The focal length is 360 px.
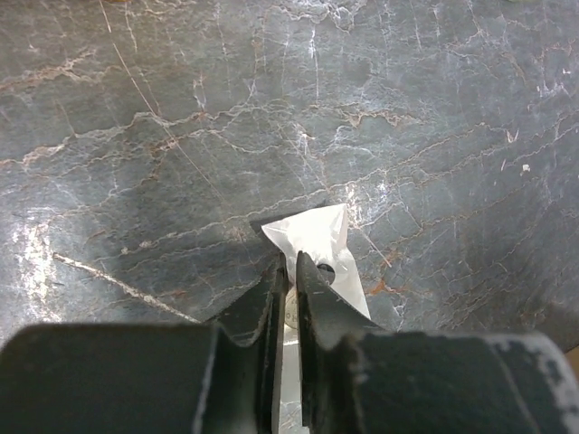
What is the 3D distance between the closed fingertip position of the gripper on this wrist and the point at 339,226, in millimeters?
31

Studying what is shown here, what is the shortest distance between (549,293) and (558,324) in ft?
0.094

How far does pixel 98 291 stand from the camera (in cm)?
12.3

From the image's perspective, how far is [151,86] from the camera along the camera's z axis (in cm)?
12.6

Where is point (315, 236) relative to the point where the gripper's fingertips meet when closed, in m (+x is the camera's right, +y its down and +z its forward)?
(0.011, -0.011, 0.008)

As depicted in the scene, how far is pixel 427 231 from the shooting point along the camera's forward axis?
0.191 metres

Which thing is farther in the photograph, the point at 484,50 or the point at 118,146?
the point at 484,50

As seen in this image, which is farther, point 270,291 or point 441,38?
point 441,38

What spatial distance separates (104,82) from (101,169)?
29mm

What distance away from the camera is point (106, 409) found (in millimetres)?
29

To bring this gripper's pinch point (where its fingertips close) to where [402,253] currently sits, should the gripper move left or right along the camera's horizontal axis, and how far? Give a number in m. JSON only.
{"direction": "right", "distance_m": 0.058}

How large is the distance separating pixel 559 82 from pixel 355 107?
0.170 metres

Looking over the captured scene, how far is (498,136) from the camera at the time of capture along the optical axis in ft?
0.695

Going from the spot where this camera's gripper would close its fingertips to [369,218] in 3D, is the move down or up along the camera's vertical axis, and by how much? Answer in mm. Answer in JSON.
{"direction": "up", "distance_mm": 19}

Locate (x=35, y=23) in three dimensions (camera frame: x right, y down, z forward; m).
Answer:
(-0.081, -0.061, 0.110)

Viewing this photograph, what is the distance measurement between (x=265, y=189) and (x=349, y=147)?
1.82 inches

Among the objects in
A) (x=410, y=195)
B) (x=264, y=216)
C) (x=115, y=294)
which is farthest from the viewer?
(x=410, y=195)

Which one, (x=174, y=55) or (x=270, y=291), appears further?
(x=174, y=55)

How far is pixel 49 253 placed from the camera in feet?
0.381

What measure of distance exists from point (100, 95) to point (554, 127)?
0.879ft

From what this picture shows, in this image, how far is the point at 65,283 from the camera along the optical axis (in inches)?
4.68

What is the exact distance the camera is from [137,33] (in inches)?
4.83

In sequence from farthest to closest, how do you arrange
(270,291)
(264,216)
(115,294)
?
(264,216) > (115,294) > (270,291)

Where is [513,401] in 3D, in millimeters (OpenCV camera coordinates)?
(18, 15, 30)

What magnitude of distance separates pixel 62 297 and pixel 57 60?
3.07 inches

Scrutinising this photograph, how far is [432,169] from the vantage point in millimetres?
189

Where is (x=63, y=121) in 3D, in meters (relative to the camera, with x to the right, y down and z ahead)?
(-0.076, -0.032, 0.115)
